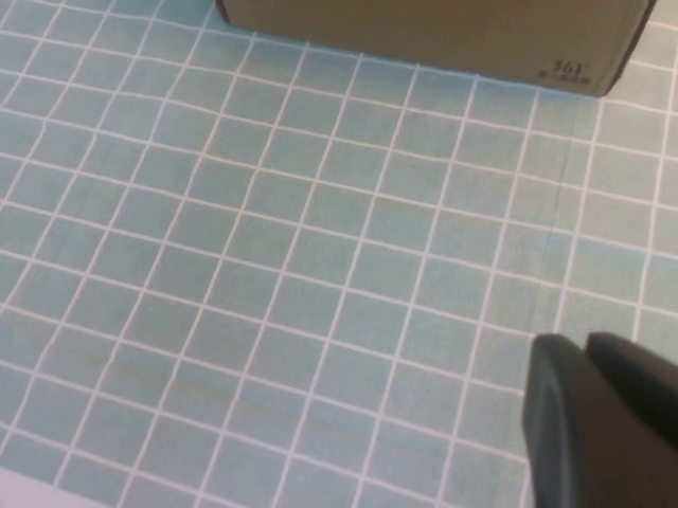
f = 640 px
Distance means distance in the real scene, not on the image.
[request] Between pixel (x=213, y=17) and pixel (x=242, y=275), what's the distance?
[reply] 25.3 centimetres
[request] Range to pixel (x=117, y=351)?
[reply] 46.4 centimetres
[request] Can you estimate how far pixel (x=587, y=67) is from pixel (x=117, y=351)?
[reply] 40.0 centimetres
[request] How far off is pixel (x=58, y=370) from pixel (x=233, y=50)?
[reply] 30.1 centimetres
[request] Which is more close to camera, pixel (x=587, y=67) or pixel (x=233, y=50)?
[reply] pixel (x=587, y=67)
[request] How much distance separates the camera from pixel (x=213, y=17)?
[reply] 57.7 centimetres
